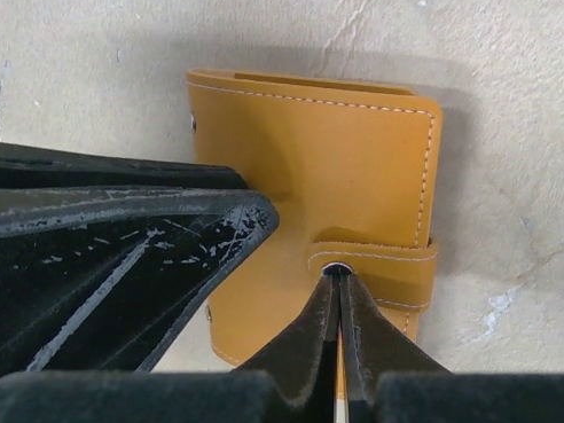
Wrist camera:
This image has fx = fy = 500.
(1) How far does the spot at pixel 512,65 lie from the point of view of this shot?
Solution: Approximately 4.9 in
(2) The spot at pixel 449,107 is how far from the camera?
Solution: Approximately 5.3 in
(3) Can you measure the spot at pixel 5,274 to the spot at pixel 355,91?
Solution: Approximately 3.5 in
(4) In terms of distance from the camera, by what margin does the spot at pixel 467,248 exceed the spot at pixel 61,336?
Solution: Approximately 1.4 in
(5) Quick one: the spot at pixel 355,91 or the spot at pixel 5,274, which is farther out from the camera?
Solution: The spot at pixel 355,91
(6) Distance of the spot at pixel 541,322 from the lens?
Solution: Approximately 5.7 in
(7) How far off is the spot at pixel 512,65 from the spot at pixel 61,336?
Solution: Approximately 4.9 in
